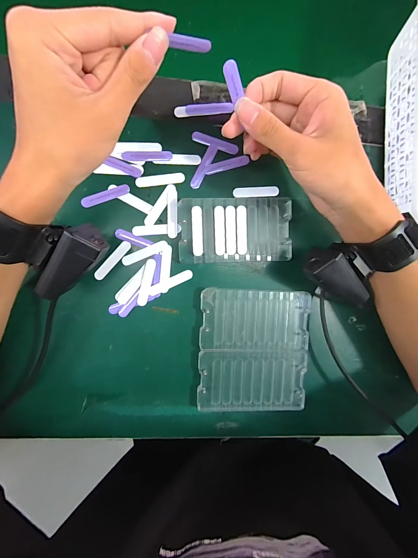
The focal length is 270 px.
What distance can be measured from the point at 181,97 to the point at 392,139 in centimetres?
22.8

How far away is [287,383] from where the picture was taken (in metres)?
0.31

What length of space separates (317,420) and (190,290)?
0.735 feet

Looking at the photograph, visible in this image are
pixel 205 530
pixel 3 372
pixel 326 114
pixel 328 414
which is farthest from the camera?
pixel 328 414

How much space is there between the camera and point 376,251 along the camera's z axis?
9.12 inches

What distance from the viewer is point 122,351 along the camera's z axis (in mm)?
296

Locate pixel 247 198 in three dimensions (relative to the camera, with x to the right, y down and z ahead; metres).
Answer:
(0.041, -0.086, 0.288)

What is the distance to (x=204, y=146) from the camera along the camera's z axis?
289 mm

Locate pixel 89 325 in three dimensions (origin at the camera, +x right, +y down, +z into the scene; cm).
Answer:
(-12.9, 5.0, 29.2)

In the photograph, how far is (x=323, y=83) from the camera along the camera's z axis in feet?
0.67

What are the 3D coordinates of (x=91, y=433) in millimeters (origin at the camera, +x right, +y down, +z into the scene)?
(-129, 169, 295)

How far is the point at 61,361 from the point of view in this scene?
293 millimetres

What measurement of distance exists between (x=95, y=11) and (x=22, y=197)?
120 mm

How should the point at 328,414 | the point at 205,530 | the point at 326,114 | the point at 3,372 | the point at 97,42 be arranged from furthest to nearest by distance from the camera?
1. the point at 328,414
2. the point at 3,372
3. the point at 205,530
4. the point at 326,114
5. the point at 97,42

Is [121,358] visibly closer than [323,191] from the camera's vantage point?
No

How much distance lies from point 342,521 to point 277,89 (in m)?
0.37

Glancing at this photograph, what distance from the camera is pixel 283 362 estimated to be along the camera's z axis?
30.5 cm

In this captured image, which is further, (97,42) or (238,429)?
(238,429)

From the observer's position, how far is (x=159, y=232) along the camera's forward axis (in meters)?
0.29

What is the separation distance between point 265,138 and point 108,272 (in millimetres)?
199

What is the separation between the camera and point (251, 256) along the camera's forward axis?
0.960 ft

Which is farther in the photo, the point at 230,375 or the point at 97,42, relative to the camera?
the point at 230,375

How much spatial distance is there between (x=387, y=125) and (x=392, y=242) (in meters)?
0.17
